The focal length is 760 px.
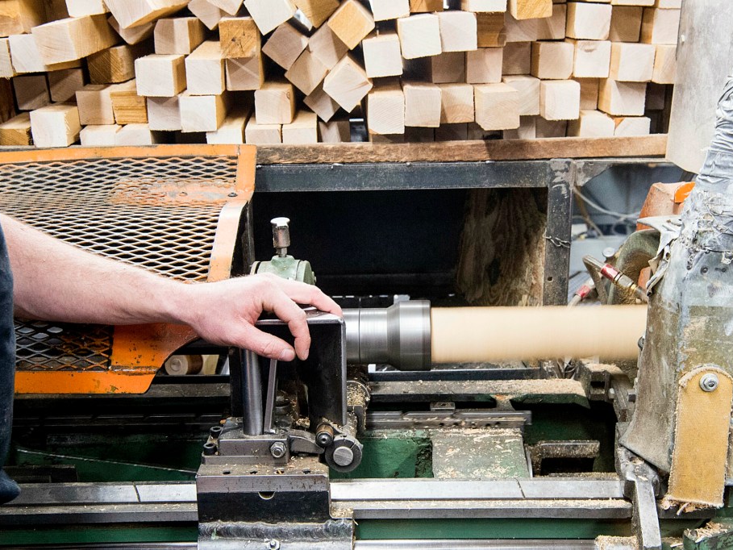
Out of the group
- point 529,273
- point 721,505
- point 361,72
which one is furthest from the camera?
point 529,273

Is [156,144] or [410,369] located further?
[156,144]

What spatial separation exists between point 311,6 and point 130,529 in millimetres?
1407

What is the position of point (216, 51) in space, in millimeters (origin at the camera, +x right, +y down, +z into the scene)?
(-420, -627, 2108)

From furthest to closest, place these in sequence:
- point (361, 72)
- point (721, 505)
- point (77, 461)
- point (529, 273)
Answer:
point (529, 273)
point (361, 72)
point (77, 461)
point (721, 505)

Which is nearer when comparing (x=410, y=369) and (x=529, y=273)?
(x=410, y=369)

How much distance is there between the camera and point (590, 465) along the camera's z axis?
1725 millimetres

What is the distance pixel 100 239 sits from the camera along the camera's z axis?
1600mm

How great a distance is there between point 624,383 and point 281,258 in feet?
2.60

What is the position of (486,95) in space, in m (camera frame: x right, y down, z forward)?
(0.33, -0.49, 2.08)

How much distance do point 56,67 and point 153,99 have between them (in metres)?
0.29

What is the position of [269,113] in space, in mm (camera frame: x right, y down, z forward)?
(-280, -467, 2176)

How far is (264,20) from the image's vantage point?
79.0 inches

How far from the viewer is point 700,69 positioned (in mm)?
2046

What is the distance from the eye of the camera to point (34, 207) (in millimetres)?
1742

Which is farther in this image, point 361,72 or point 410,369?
point 361,72

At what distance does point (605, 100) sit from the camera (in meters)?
2.28

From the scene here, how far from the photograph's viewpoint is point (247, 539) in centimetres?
123

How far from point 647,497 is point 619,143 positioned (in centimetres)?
124

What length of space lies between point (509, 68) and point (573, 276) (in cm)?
163

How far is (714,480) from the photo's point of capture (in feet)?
4.13

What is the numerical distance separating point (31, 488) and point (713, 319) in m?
1.20

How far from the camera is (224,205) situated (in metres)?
1.75
